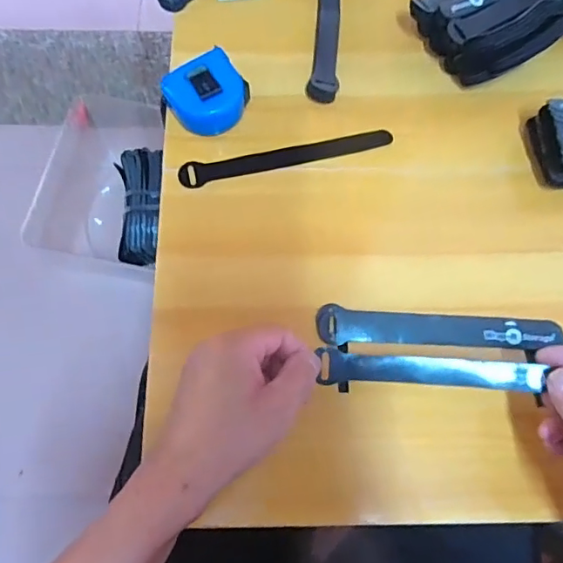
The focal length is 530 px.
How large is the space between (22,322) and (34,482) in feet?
1.054

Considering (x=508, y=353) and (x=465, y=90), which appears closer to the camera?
(x=508, y=353)

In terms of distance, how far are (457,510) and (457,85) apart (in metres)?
0.382

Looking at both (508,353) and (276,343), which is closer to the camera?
(276,343)

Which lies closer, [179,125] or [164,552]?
[164,552]

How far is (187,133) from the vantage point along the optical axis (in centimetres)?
49.0

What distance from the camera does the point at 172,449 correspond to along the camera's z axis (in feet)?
1.040

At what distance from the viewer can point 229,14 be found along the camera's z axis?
534mm

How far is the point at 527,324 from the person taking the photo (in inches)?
17.28

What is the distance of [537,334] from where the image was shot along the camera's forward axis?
43.2 centimetres

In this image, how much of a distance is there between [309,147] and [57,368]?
2.763ft

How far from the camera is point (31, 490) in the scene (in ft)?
3.445

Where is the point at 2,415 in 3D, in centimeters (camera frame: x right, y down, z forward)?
(-56.5, 27.0, 107.5)

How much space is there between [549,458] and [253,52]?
0.444 m

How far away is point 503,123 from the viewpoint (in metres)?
0.505

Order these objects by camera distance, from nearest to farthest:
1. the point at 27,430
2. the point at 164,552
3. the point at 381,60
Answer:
the point at 164,552, the point at 381,60, the point at 27,430

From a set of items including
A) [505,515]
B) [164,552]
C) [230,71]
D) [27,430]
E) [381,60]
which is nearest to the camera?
[164,552]

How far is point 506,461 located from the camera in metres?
0.410

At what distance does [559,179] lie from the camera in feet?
1.514

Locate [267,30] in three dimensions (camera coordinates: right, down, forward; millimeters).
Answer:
(-14, -254, 525)

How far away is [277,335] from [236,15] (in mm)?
356

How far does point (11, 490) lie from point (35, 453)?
7.5cm

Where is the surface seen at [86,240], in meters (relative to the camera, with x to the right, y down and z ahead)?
(-0.368, -0.079, 0.996)
